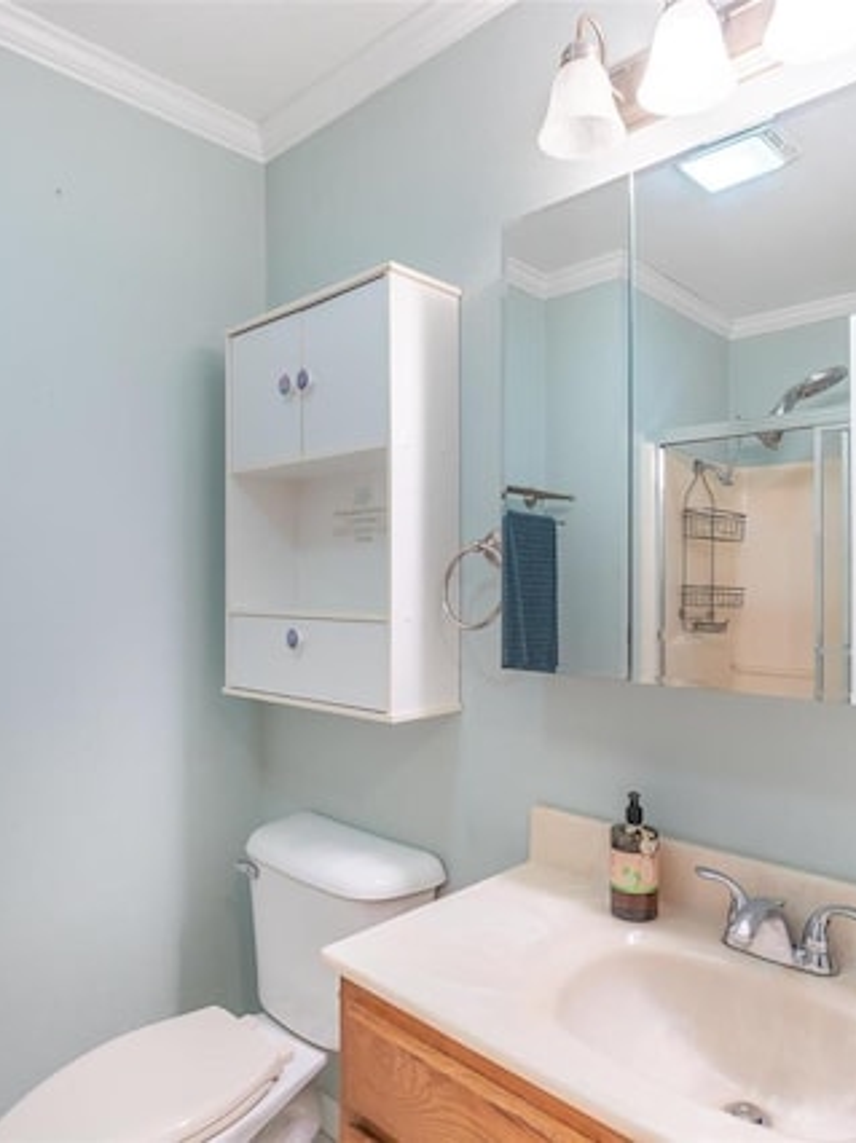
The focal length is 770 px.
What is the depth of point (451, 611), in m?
1.411
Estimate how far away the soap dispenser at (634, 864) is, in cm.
113.3
